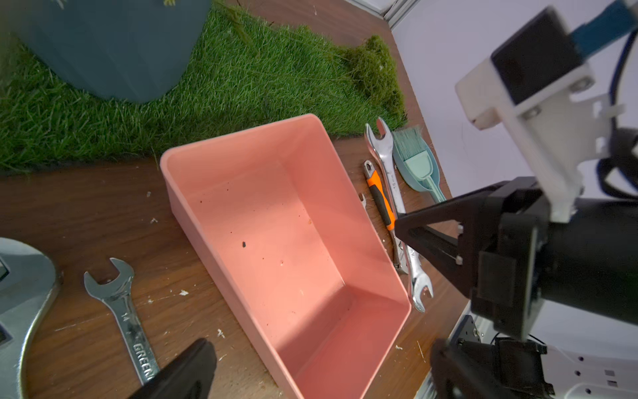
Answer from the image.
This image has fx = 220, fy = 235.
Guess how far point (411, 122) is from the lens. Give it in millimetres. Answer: 573
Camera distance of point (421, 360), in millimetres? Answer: 385
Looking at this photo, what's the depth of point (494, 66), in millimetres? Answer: 119
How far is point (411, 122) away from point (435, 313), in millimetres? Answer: 422
